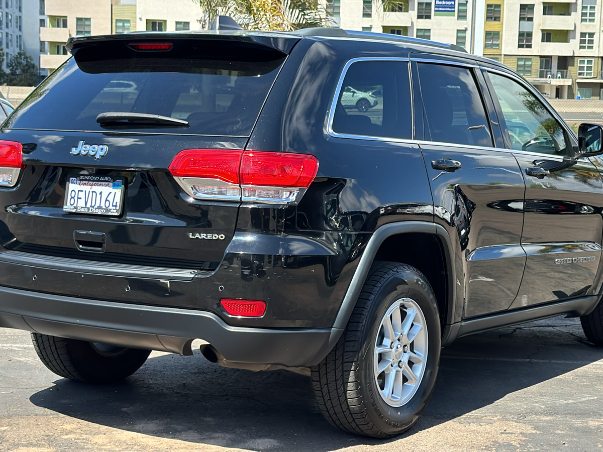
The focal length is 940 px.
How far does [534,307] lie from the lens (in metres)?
5.34

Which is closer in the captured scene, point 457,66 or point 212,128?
point 212,128

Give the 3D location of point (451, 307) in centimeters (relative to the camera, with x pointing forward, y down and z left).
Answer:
(461, 40, -74)

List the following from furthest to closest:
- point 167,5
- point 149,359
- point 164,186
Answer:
point 167,5
point 149,359
point 164,186

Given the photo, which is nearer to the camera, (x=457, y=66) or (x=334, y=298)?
(x=334, y=298)

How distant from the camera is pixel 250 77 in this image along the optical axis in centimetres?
397

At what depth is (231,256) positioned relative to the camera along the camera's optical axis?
12.1 ft

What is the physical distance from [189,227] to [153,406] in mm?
1405

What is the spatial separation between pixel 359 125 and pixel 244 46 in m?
0.62

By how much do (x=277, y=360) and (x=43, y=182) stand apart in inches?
51.6

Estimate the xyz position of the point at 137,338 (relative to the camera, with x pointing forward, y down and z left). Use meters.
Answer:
(3.88, 0.46, 0.67)

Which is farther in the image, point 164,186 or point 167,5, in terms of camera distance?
point 167,5

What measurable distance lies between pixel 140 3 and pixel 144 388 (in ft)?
225

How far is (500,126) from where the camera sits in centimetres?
510

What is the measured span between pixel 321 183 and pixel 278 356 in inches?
28.6

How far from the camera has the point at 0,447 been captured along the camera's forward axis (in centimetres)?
408

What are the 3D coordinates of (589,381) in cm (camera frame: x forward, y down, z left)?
(546, 92, -169)

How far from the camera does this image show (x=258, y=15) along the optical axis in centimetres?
1998

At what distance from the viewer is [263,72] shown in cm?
398

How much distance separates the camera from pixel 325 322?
12.6 feet

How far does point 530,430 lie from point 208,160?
2.05 meters

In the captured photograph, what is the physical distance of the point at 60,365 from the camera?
4943mm

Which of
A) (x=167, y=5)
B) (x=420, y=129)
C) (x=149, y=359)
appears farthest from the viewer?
(x=167, y=5)
